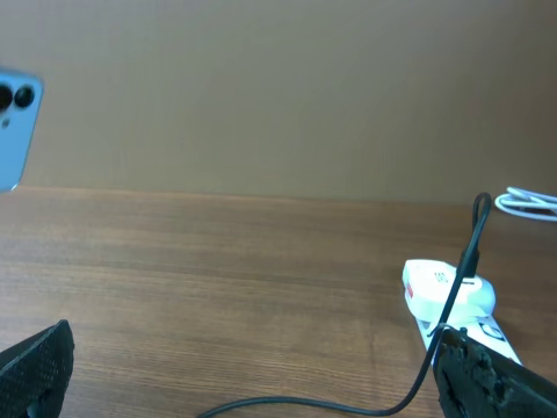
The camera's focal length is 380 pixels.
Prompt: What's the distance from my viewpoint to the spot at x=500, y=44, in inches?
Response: ~21 inches.

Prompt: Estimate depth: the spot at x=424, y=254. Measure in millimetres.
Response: ~492 millimetres.

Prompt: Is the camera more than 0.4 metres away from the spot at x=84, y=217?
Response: Yes.

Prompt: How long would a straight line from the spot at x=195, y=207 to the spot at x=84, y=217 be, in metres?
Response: ~0.17 metres.

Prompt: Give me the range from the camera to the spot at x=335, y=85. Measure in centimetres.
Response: ~56 centimetres.

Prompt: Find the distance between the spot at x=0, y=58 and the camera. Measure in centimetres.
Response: ~57 centimetres.

